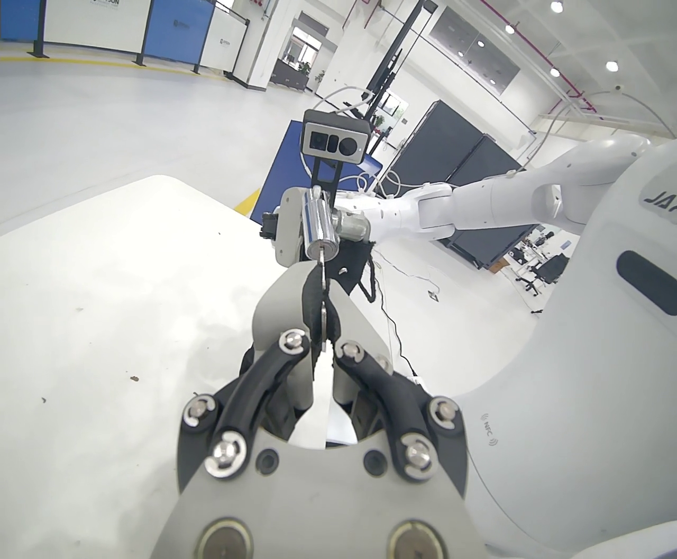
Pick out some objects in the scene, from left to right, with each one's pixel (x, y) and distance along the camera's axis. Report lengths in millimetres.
1. blue partition panel: [177, 29], 3203 mm
2. white partition panel: [226, 32], 3901 mm
3. blue partition panel: [287, 170], 1117 mm
4. black partition panel: [444, 146], 3286 mm
5. black office chair: [548, 272], 4367 mm

